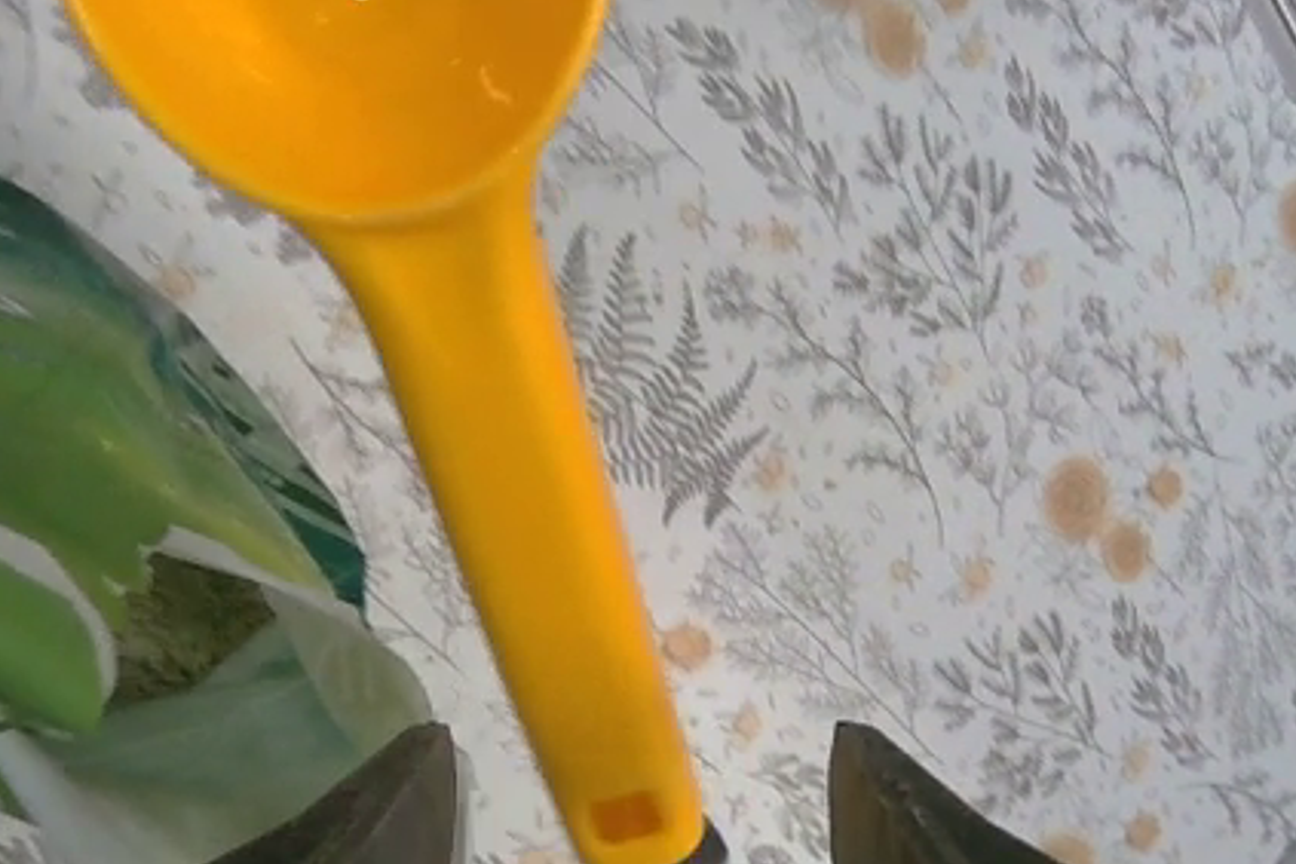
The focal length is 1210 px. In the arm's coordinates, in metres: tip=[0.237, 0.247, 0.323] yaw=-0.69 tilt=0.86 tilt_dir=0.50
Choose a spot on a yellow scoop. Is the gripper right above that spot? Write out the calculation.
Yellow scoop: pixel (356, 29)
Where the gripper would land: (580, 717)
Offset right in the image ≈ -0.032 m
Offset up in the image ≈ 0.085 m
Image right, in the arm's axes = (cos(yaw), sin(yaw)) = (cos(-0.69), sin(-0.69)) = (0.771, -0.637)
Image up, in the arm's axes = (-sin(yaw), cos(yaw)) = (0.637, 0.771)
Move = offset right × image right + offset up × image up = -0.032 × (0.771, -0.637) + 0.085 × (0.637, 0.771) = (0.029, 0.086) m
Target = tip + move = (0.237, 0.247) + (0.029, 0.086) = (0.266, 0.333) m
Length of the move = √(0.029² + 0.086²) = 0.091 m
Lined up (within 0.02 m)? 0.091 ≥ 0.02, so no
